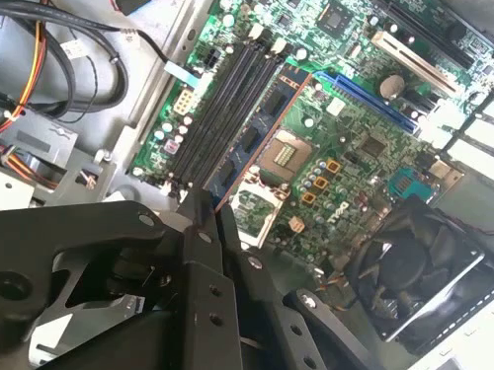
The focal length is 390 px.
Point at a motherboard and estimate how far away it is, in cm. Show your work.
Pixel: (317, 108)
Edges: (195, 47), (457, 179)
Apparent span = √((457 − 195)² + (179 − 47)²) = 293 px
Real span ≈ 25.2 cm
Depth = focal length × real span / apparent span = 390 × 25.2 / 293 = 33.5 cm
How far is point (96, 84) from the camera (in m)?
0.320
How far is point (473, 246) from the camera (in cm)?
25.6
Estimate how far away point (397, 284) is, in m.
0.302
